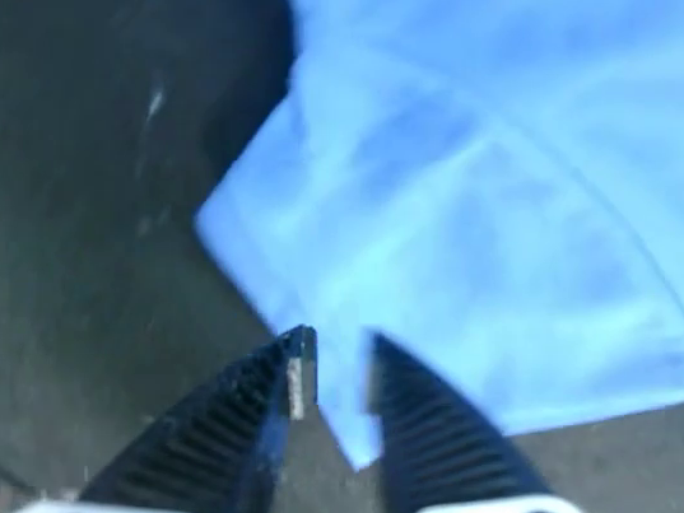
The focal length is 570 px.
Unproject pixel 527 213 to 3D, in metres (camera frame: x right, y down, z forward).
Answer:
(0.048, -0.011, 0.146)

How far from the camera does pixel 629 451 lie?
0.19m

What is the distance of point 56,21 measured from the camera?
0.13 m

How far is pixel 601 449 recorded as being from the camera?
19.1 centimetres

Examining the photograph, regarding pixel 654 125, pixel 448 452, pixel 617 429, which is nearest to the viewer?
pixel 448 452

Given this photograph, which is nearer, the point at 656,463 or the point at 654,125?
the point at 654,125

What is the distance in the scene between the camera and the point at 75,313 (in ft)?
0.58

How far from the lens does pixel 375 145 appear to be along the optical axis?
0.459 ft

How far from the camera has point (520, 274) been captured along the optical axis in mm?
156

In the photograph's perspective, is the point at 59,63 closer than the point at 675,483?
Yes

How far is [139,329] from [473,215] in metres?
0.11

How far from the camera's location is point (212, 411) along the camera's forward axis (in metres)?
0.10

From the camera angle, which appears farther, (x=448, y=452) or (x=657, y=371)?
(x=657, y=371)

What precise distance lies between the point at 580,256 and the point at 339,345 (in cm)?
7.1

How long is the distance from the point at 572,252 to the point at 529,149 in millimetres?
33

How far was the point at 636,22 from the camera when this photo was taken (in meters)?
0.12

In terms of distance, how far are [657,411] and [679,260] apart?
5.7 cm

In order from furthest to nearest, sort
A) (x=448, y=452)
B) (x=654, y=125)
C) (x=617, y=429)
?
(x=617, y=429) → (x=654, y=125) → (x=448, y=452)

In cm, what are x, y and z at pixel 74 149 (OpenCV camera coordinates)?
(-6.7, -2.7, 14.7)

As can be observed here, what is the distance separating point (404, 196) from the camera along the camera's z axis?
14.6 centimetres

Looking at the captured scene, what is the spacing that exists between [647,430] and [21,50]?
207 mm

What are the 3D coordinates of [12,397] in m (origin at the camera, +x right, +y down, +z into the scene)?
(-0.114, 0.049, 0.201)

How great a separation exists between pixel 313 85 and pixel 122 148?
51mm
